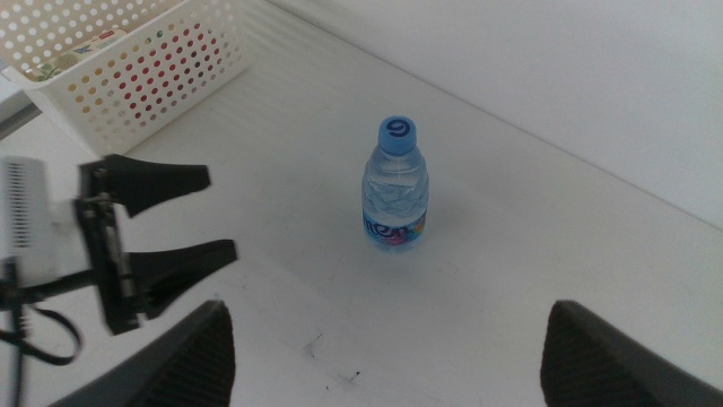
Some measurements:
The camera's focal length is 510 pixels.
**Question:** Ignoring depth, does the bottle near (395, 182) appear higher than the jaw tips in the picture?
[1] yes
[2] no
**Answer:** [1] yes

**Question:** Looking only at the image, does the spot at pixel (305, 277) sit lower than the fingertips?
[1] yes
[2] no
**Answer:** [2] no

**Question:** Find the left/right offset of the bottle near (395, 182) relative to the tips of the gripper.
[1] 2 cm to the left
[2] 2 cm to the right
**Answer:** [2] 2 cm to the right

